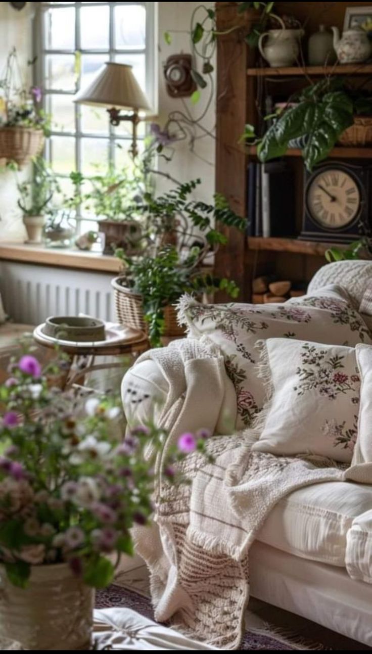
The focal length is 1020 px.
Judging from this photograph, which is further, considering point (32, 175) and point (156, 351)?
point (32, 175)

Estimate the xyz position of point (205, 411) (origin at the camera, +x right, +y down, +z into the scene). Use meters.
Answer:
(0.05, 0.23, 2.71)

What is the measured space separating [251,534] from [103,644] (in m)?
0.78

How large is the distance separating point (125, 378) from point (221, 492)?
0.50 m

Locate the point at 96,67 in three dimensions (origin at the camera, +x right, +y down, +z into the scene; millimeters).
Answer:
(-433, -1253, 4918)

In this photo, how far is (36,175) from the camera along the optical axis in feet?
16.9

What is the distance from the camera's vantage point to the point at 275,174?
410 centimetres

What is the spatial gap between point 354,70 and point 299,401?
5.40 ft

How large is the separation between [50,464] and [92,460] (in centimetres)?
14

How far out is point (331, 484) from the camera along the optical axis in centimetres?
242

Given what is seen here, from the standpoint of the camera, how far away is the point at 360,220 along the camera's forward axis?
386 cm

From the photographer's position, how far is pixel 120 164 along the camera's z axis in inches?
192

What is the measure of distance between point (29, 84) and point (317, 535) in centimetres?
342

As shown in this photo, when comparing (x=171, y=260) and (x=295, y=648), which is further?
(x=171, y=260)

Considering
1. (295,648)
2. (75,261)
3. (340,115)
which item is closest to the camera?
(295,648)

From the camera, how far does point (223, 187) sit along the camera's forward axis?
417 cm

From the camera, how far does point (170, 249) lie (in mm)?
3877

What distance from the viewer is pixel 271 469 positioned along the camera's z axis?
2.51m

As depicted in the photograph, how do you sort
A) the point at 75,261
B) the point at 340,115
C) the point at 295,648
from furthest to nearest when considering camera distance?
the point at 75,261 → the point at 340,115 → the point at 295,648

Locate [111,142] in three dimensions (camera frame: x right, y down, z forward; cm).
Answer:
(-36, -89, 490)

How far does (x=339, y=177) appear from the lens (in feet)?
12.9

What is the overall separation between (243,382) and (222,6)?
1.90 m

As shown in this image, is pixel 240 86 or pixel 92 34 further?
pixel 92 34
